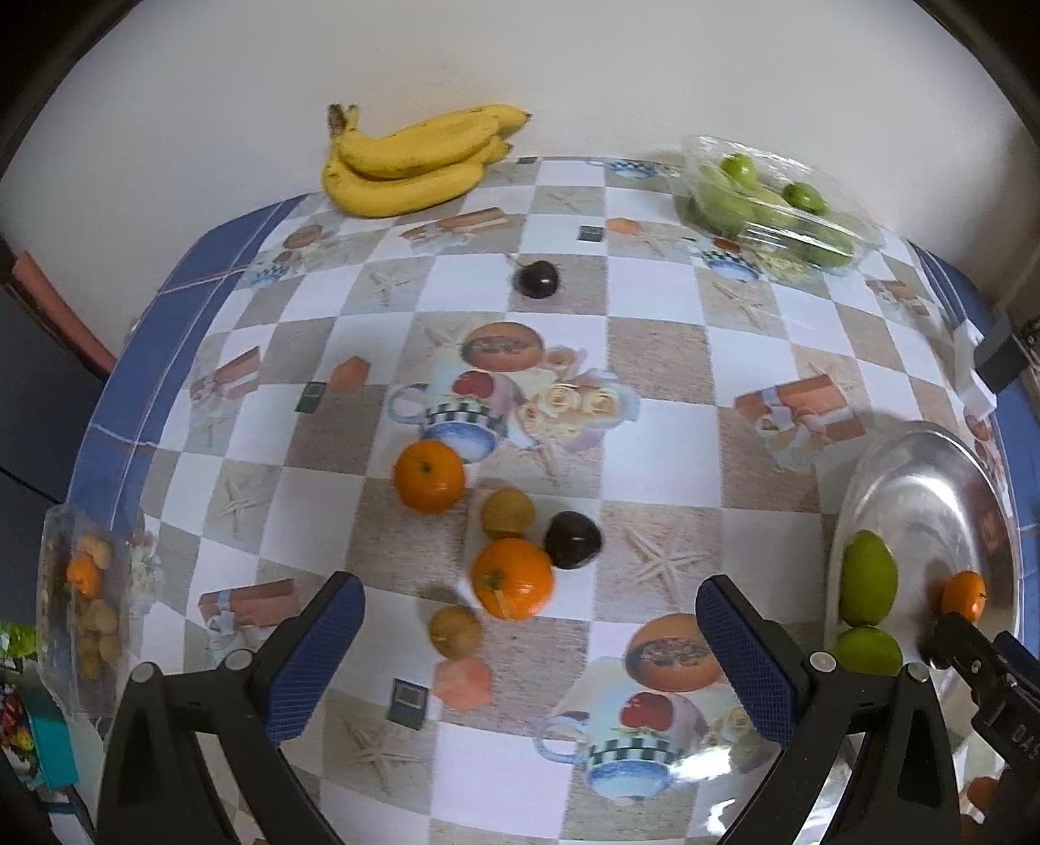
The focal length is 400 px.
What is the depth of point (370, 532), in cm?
20.5
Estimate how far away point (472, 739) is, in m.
0.16
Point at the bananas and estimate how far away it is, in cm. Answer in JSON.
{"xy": [416, 163], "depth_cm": 28.3}
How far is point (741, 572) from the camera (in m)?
0.18
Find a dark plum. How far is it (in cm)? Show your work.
Position in the image: (572, 540)
Edges: (556, 515), (587, 564)
Span in pixels = √((587 − 556)² + (564 − 515)²) = 58 px
Physical span ≈ 2.7 cm
Distance = focal length × physical span / span in pixels = 400 × 2.7 / 58 = 18.6 cm
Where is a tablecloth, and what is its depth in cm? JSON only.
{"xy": [657, 364], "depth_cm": 22.8}
